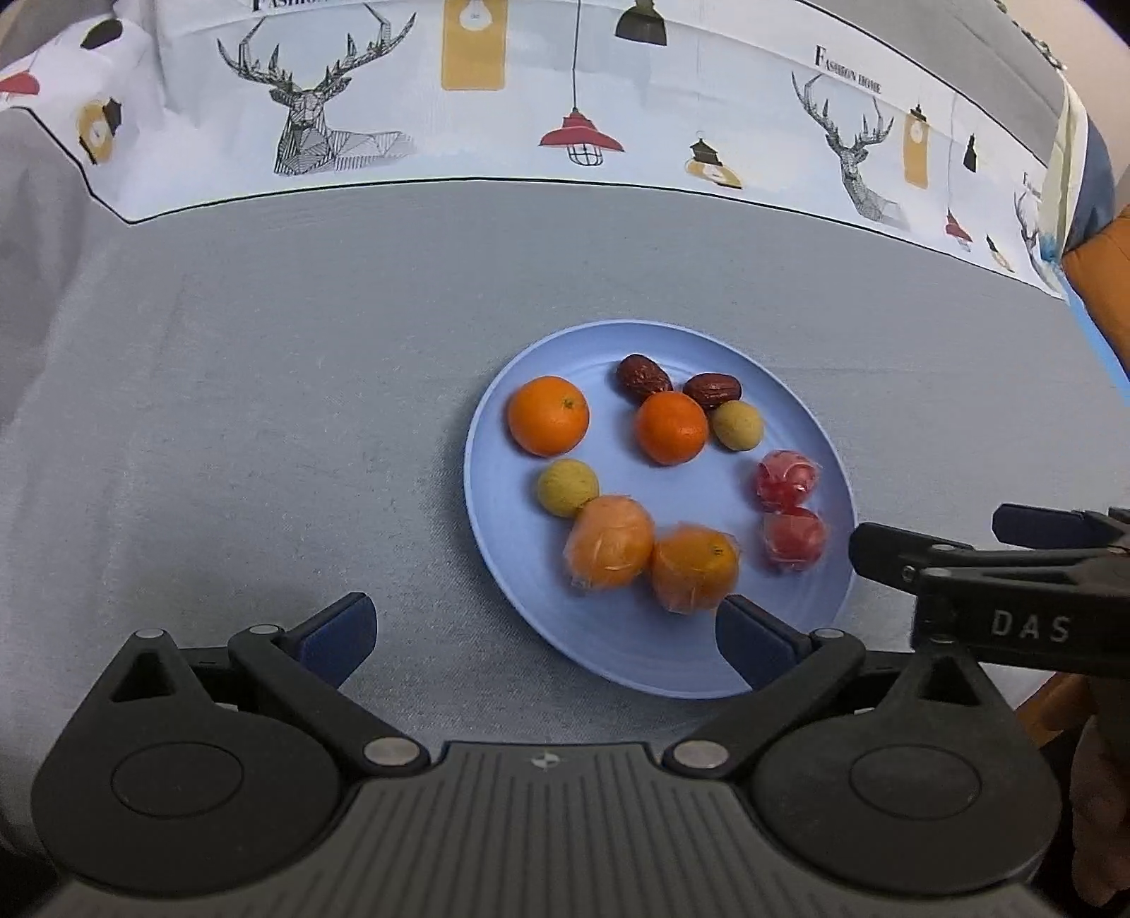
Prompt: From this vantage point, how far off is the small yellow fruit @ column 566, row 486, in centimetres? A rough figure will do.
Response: 23 centimetres

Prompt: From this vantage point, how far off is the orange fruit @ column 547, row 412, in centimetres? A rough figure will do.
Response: 24 centimetres

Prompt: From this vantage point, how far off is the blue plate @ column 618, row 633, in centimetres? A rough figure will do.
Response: 21 centimetres

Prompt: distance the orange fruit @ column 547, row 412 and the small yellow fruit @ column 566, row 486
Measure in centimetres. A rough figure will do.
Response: 4 centimetres

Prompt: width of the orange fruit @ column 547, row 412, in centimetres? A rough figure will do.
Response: 4 centimetres

